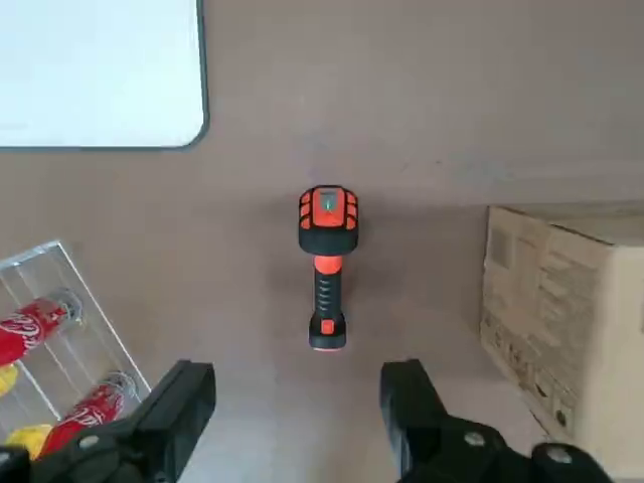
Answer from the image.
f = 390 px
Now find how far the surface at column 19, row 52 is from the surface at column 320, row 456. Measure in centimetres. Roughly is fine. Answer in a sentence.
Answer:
The distance from the surface at column 320, row 456 to the surface at column 19, row 52 is 68 centimeters.
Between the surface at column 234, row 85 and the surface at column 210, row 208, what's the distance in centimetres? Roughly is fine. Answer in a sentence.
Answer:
As the crow flies, the surface at column 234, row 85 to the surface at column 210, row 208 is 16 centimeters.
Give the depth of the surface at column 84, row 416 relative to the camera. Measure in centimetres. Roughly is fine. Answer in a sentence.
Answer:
The distance from the camera to the surface at column 84, row 416 is 48 centimeters.
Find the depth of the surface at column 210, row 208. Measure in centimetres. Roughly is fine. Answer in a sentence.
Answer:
The camera sees the surface at column 210, row 208 at a depth of 51 centimeters.
